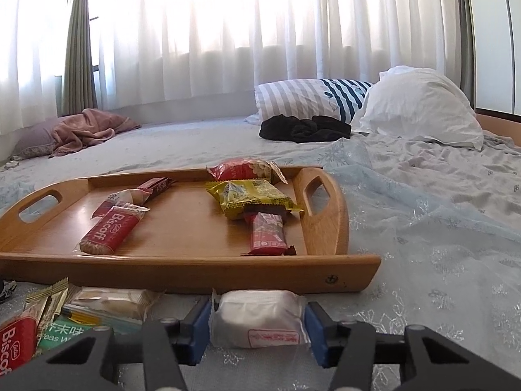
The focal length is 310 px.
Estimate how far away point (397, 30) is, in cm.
134.1
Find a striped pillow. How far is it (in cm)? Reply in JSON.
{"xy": [303, 98], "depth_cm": 114.5}
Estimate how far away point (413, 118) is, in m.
0.87
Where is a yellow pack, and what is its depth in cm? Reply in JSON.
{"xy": [234, 195], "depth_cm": 29.3}
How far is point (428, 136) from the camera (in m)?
0.83
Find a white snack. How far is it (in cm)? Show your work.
Location: (247, 319)
Endpoints: (259, 290), (259, 347)
Size in the image = 347 - 290 = 57 px
Real size ≈ 2.7 cm
Distance = focal length * real size / size in the image = 310 * 2.7 / 57 = 14.7 cm
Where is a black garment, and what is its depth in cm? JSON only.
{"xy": [321, 128], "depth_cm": 83.5}
